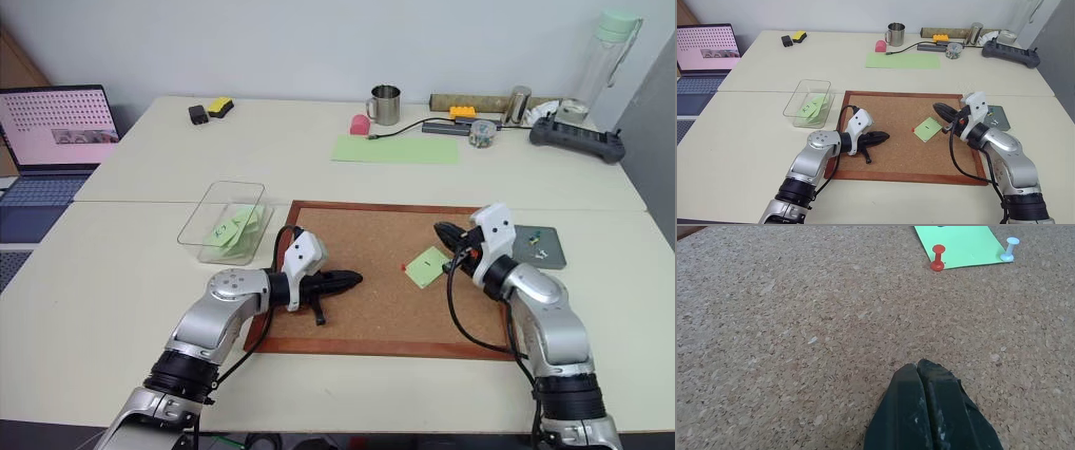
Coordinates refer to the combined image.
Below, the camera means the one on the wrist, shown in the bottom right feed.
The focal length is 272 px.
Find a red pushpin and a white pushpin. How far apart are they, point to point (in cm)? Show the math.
Red pushpin: pixel (938, 256), depth ≈ 14.3 cm
White pushpin: pixel (1010, 247), depth ≈ 15.3 cm
Offset in the image plane ≈ 4.3 cm
Depth offset = 15.3 − 14.3 = 1.0 cm
Straight-line distance = √(offset in the image plane² + depth offset²) = √(4.3² + 1.0²) = 4.4 cm
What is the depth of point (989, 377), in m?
0.11
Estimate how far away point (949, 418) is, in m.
0.06
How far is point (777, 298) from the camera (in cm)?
12.5
